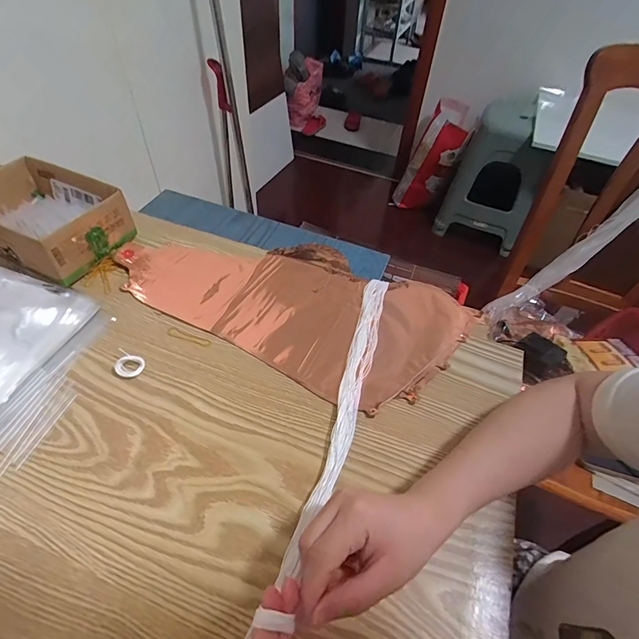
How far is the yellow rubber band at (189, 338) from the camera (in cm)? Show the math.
Endpoints: (168, 330), (210, 344)
Physical size: about 5.2 cm
Size in pixels = sqrt((210 - 168)^2 + (344 - 330)^2) = 44 px
Focal length: about 390 px
Distance from the camera = focal length * physical size / size in pixels = 390 * 5.2 / 44 = 46.1 cm
